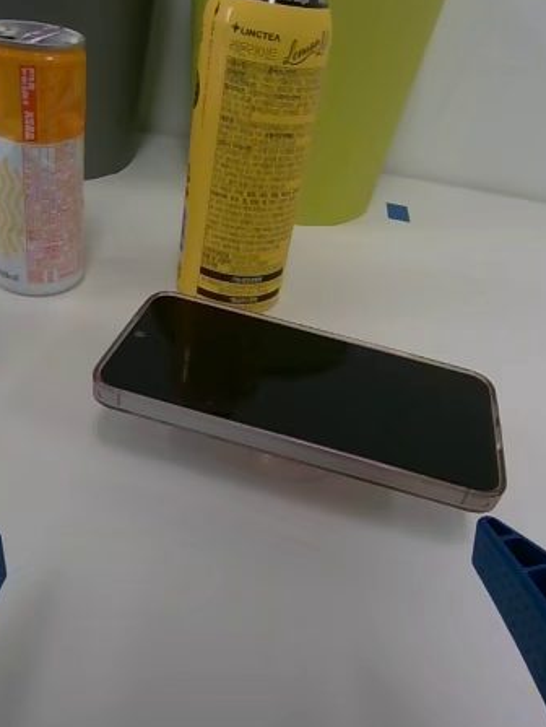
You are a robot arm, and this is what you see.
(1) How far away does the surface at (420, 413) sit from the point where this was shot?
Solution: Looks like 26.5 cm.
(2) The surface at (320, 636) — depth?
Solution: 21.8 cm or so.
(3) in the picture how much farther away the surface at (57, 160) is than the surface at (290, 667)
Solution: Looks like 10.6 cm.
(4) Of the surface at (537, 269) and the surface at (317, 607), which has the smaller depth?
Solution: The surface at (317, 607) is closer to the camera.
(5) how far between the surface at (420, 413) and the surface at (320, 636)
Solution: roughly 9.7 cm
